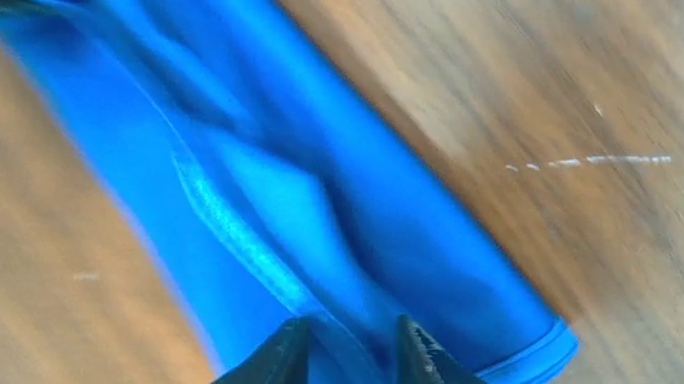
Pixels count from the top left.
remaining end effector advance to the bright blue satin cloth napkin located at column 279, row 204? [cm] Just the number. 2.6
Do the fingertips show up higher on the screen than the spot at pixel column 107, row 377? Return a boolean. true
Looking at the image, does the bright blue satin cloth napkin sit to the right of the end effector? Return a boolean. false
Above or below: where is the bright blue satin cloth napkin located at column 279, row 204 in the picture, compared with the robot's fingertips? above
